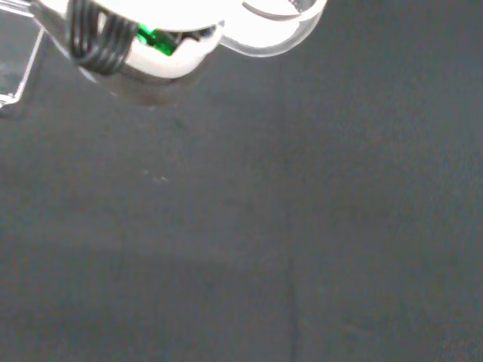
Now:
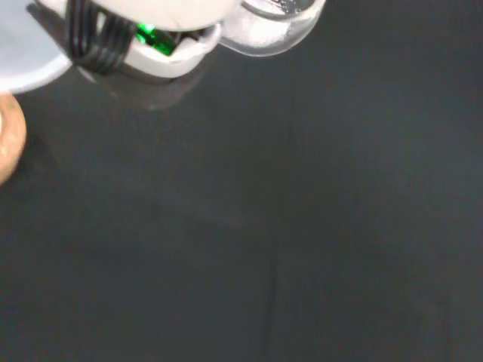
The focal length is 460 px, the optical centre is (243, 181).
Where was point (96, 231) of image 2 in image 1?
[51, 305]
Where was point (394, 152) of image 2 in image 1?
[423, 137]
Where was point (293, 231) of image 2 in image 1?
[306, 256]
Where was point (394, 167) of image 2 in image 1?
[427, 155]
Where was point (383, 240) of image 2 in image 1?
[430, 245]
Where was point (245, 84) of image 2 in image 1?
[222, 98]
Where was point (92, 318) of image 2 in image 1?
out of view
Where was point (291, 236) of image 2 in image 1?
[305, 263]
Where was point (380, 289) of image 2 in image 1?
[437, 306]
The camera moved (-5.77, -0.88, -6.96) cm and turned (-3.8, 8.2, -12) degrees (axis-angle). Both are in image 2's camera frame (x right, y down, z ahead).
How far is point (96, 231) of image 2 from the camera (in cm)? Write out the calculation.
Same point in image 1: (51, 305)
Lens distortion: small
Corrected for the turn = (51, 305) rotated by (3.8, -8.2, 12) degrees = (-49, 229)
Shift in x = -49 − 96 = -145 px
Pixels from centre = -49 − 243 = -292 px
Depth = (focal length × move right − pixels from centre × move ahead) ÷ shift = (460 × (-5.77) − (-292) × (-6.96)) ÷ (-145) = (-2654.2 − 2032.32) ÷ (-145) = -4686.52 ÷ (-145) = 32.3 cm
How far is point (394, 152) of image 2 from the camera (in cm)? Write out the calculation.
Same point in image 1: (423, 137)
Lens distortion: small
Corrected for the turn = (423, 137) rotated by (3.8, -8.2, 12) degrees = (360, 139)
Shift in x = 360 − 394 = -34 px
Pixels from centre = 360 − 243 = 117 px
Depth = (focal length × move right − pixels from centre × move ahead) ÷ shift = (460 × (-5.77) − 117 × (-6.96)) ÷ (-34) = (-2654.2 − (-814.32)) ÷ (-34) = -1839.88 ÷ (-34) = 54.1 cm
